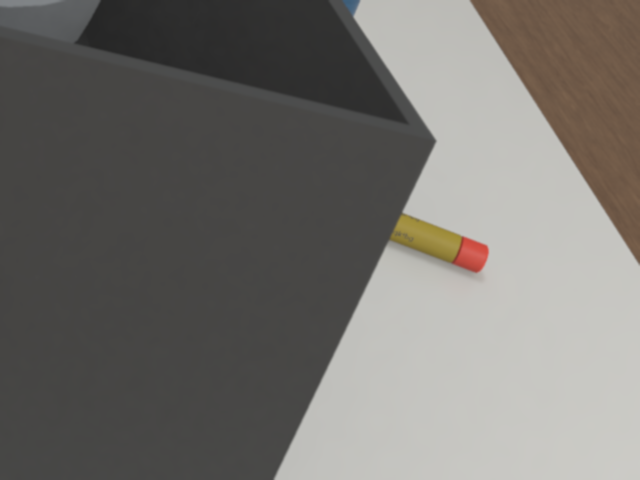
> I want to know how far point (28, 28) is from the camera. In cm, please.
about 31.8 cm
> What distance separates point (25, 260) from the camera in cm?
about 26.9 cm
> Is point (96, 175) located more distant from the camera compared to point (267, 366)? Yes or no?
no
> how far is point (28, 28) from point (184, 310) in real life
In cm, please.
about 8.3 cm
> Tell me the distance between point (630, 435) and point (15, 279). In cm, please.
about 25.6 cm
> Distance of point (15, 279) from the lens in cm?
about 27.1 cm
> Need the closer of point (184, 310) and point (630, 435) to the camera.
point (184, 310)
